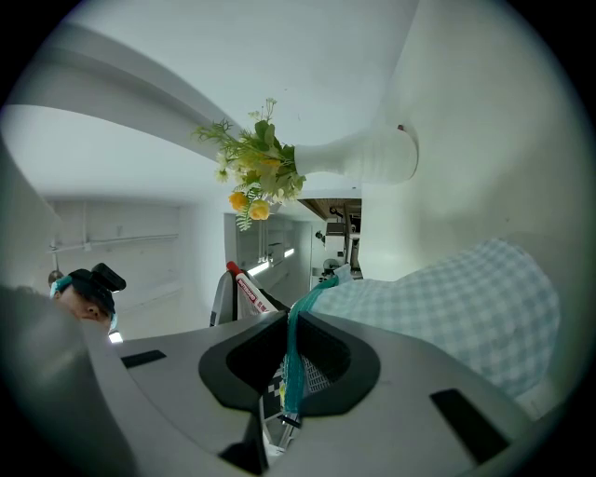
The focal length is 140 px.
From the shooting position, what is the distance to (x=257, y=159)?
19.4 centimetres

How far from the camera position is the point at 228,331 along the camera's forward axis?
0.225 feet

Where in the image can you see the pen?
(245, 291)

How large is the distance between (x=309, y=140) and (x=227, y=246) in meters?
1.464

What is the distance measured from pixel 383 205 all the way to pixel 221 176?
0.407m

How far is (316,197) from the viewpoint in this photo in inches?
57.72

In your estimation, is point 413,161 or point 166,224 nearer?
point 413,161

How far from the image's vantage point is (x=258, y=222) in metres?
3.826

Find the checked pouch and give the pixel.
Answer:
(448, 317)

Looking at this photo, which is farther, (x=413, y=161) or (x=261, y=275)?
(x=261, y=275)

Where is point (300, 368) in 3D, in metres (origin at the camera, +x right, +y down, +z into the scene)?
(0.005, 0.100, 0.089)

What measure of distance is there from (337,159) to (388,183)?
0.096m

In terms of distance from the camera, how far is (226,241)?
5.356 ft

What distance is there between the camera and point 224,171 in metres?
0.211

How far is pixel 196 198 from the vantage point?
1410 mm

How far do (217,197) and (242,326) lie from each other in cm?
168.1

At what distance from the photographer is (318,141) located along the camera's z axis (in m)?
0.699

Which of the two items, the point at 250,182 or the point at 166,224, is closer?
the point at 250,182

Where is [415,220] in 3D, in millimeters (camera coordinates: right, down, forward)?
(202, -37, 190)
